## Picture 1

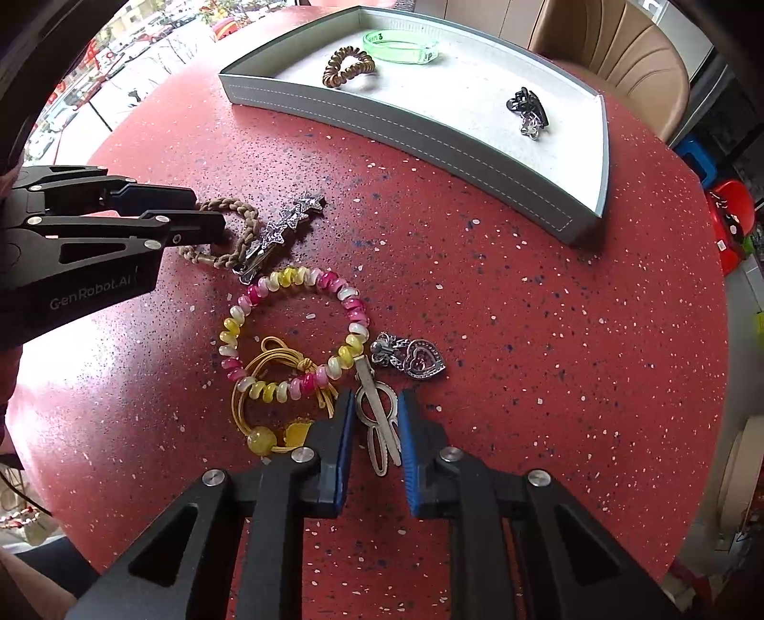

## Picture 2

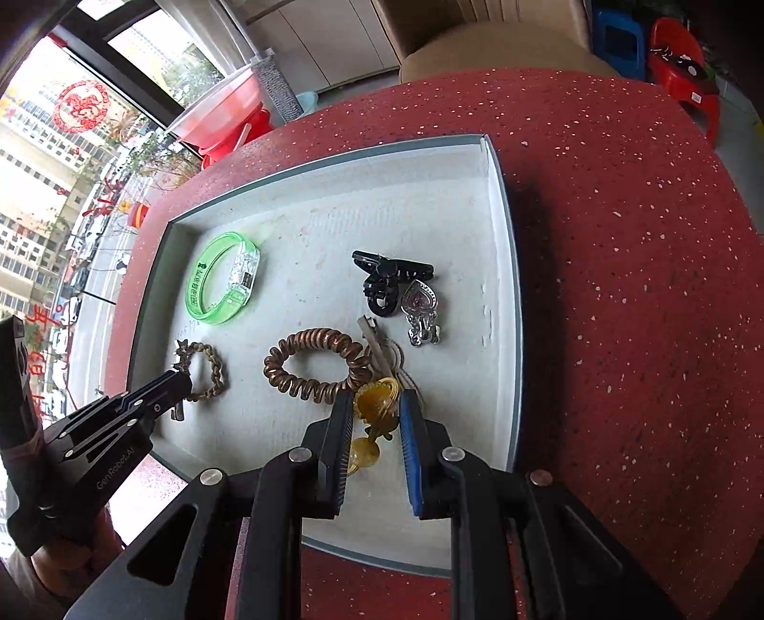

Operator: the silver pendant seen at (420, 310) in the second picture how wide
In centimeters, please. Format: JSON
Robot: {"estimate_cm": 1.6}
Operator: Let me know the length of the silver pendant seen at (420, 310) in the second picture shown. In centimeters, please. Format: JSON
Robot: {"estimate_cm": 3.2}
